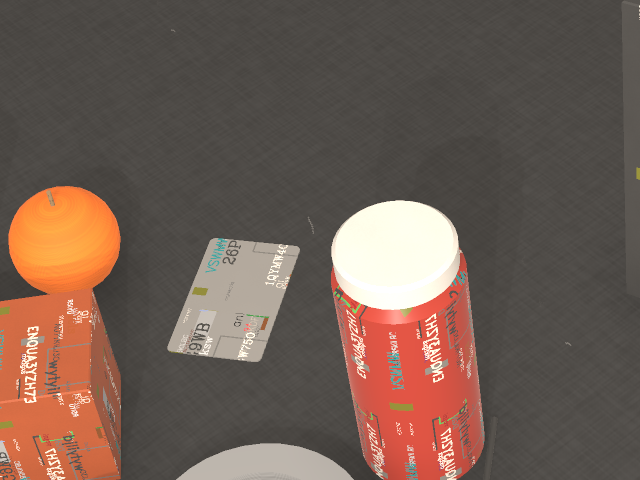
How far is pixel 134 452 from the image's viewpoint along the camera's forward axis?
3.152 ft

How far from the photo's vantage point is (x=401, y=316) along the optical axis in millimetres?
824

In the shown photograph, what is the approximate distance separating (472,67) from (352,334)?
0.336 metres

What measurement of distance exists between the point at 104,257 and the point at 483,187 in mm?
221

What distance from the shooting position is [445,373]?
33.74 inches

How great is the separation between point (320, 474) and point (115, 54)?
39.2cm

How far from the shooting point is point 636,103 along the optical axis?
0.888 meters

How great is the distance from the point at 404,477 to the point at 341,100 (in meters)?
0.301

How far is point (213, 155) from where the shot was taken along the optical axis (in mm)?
1111

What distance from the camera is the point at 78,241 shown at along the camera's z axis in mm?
1007

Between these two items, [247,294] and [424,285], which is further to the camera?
[247,294]

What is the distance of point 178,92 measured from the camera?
115.5 centimetres

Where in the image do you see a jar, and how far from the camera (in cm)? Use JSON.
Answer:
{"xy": [408, 341], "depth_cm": 83.3}

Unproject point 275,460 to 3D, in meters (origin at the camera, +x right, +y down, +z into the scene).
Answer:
(-0.022, 0.109, 0.915)

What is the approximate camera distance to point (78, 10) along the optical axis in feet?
4.024

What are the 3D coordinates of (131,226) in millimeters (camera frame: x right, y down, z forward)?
(-110, -8, 1078)

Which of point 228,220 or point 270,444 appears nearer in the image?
point 270,444

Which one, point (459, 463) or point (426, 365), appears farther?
point (459, 463)
